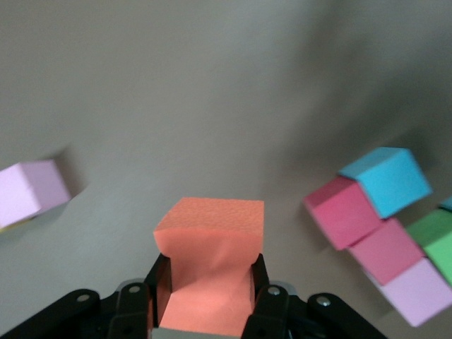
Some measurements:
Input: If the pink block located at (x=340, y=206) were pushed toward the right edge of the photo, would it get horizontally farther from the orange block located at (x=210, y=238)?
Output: yes
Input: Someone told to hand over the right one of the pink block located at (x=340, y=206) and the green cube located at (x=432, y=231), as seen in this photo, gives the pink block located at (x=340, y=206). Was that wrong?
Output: yes
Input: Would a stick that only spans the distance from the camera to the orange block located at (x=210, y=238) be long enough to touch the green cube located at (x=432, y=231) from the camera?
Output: no
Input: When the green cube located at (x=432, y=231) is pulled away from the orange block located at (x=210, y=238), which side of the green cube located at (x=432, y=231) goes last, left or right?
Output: left
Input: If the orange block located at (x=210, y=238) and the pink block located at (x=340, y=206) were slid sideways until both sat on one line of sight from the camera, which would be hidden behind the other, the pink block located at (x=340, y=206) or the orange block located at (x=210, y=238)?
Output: the pink block
